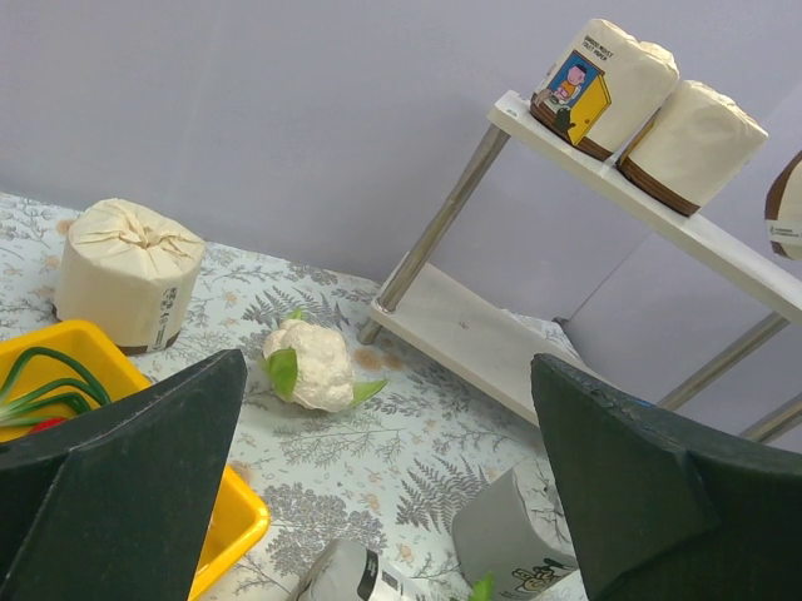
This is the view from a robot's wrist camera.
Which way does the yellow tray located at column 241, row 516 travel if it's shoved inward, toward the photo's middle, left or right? right
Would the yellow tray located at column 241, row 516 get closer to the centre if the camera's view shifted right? no
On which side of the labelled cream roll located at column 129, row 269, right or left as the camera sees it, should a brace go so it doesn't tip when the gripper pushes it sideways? left
